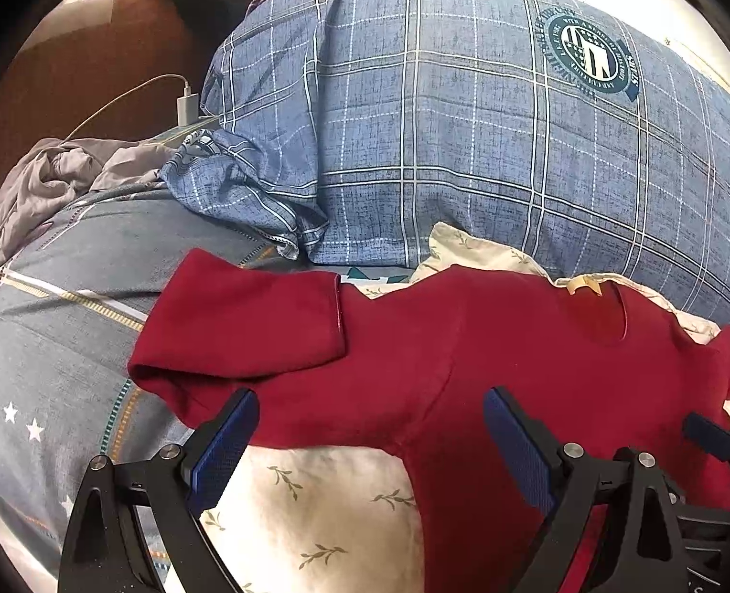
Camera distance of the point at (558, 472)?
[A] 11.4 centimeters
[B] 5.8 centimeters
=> B
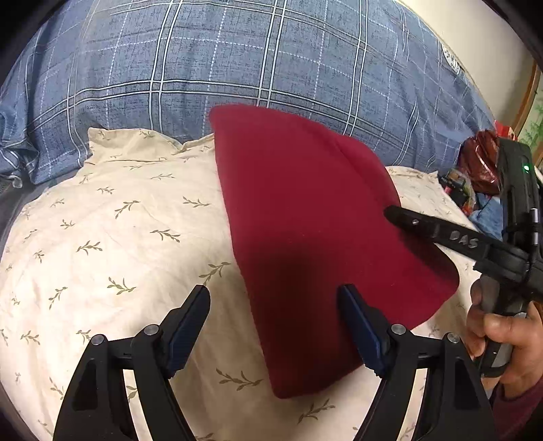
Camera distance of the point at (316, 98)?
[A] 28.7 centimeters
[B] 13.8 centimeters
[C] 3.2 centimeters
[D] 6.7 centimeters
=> A
